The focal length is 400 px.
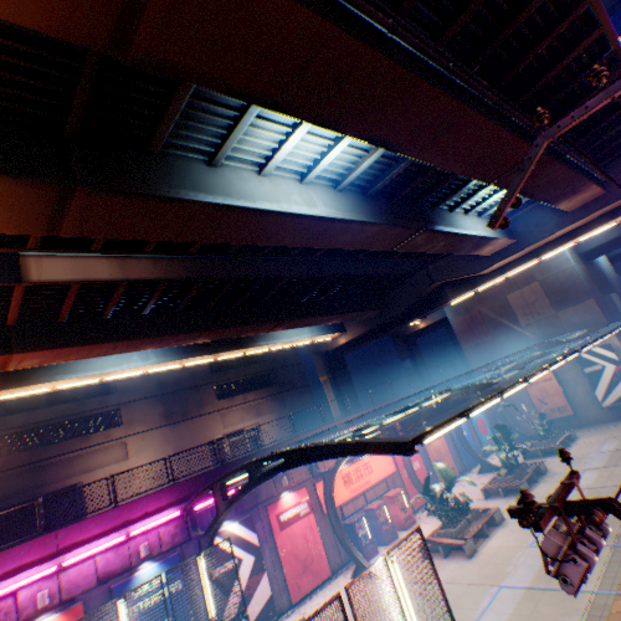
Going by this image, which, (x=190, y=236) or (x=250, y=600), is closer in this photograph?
(x=190, y=236)

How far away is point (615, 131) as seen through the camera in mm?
17960

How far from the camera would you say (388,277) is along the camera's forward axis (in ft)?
99.0

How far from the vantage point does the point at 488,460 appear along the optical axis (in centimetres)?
3308

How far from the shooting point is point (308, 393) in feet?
171

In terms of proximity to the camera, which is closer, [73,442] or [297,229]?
[297,229]

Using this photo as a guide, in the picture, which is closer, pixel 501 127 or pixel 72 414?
pixel 501 127

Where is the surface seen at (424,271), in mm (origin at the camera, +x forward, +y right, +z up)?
(30657, 8883, 3191)

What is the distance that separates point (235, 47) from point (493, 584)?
19058 mm

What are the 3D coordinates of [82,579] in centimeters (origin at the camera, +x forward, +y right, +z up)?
(1561, -834, -975)

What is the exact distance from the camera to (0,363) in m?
16.6

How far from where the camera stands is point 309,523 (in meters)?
21.9

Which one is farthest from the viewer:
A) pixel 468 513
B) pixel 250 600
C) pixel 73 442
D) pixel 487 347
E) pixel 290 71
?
pixel 487 347

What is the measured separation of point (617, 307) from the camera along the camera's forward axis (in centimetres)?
3561

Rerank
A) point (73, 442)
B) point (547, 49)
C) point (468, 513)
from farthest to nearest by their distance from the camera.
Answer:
point (73, 442)
point (468, 513)
point (547, 49)

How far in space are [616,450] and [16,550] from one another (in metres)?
30.3

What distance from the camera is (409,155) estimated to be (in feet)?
37.9

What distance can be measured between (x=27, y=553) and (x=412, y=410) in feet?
47.5

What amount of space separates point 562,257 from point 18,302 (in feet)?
120

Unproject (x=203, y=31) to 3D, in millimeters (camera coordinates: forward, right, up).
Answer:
(6032, -1714, 4472)

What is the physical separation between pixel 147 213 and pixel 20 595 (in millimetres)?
14006

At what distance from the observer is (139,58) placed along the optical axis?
6148mm

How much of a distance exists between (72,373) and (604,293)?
135 ft
